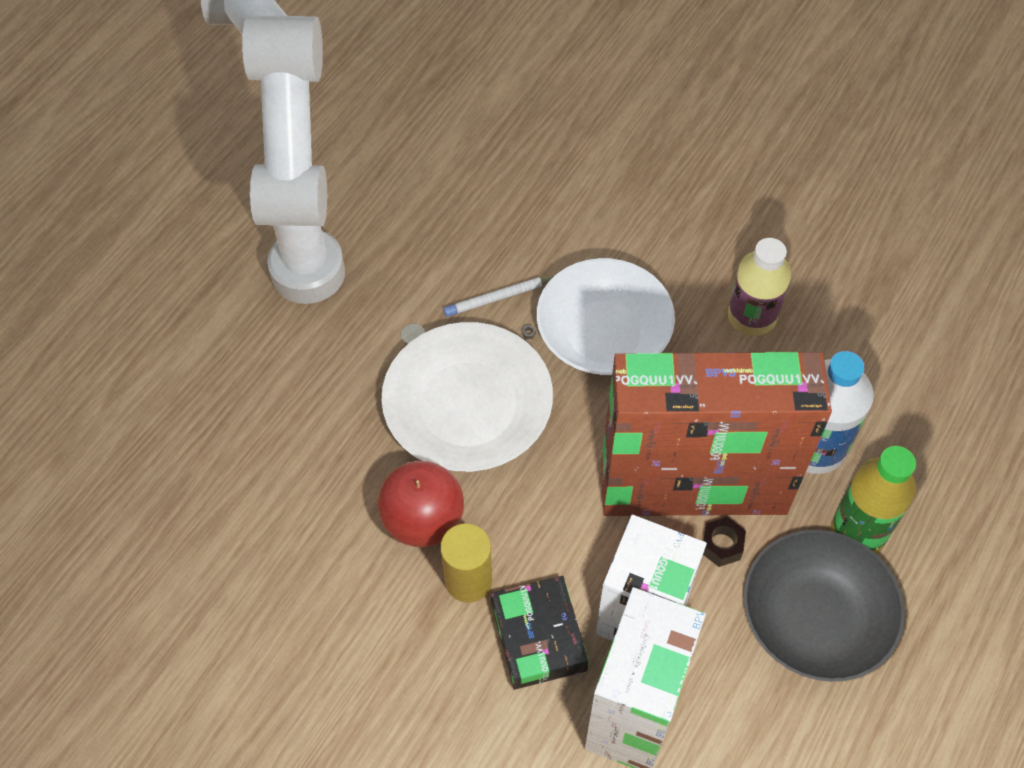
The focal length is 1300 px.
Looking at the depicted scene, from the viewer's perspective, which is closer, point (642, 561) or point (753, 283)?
point (642, 561)

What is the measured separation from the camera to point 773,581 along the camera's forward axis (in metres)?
1.220

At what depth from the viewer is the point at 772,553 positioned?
1.215 metres

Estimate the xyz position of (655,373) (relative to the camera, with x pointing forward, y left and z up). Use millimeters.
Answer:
(1103, -121, 9)

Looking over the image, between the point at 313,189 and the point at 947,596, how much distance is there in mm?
714

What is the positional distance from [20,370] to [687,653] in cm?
75.9

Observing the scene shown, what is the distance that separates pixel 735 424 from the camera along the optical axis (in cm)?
110.2

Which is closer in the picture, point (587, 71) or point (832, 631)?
point (832, 631)

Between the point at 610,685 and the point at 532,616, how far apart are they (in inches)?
7.33

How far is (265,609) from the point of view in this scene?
1.219m

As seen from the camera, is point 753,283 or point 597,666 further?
point 753,283

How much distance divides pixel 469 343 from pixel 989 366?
53.8 centimetres

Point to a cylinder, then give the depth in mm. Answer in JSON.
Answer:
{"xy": [467, 562], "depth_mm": 1154}

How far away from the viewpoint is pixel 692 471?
118.0 centimetres

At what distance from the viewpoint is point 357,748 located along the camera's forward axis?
1.155 meters

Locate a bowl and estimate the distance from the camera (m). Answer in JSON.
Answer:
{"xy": [604, 314], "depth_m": 1.376}

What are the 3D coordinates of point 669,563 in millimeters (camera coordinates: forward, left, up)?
(1104, -133, -152)

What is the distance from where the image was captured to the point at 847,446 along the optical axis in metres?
1.250

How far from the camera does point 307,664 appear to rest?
1.193 m
